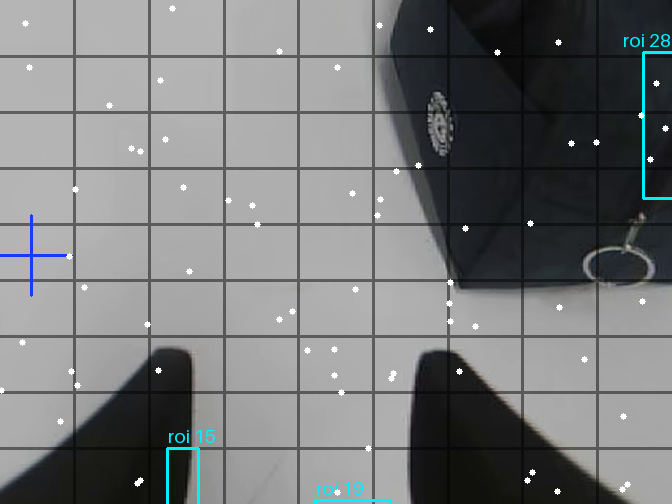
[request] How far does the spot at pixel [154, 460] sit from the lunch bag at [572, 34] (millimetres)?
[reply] Estimated: 265 mm.
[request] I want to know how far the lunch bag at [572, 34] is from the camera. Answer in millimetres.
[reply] 306 mm or so.
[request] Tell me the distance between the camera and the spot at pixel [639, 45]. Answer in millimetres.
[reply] The depth is 301 mm.
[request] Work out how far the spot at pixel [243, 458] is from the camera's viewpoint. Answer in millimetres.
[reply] 364 mm from the camera.
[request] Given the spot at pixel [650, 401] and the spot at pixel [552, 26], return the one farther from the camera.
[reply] The spot at pixel [650, 401] is further.
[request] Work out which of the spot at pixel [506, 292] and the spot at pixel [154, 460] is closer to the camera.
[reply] Pretty sure it's the spot at pixel [154, 460].
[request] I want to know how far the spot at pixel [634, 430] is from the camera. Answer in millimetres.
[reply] 375 mm from the camera.
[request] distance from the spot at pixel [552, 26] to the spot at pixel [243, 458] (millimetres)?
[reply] I'd say 232 mm.
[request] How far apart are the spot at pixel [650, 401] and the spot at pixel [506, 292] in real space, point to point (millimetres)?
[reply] About 82 mm, straight-line.
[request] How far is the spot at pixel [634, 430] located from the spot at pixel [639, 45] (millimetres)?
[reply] Looks like 176 mm.
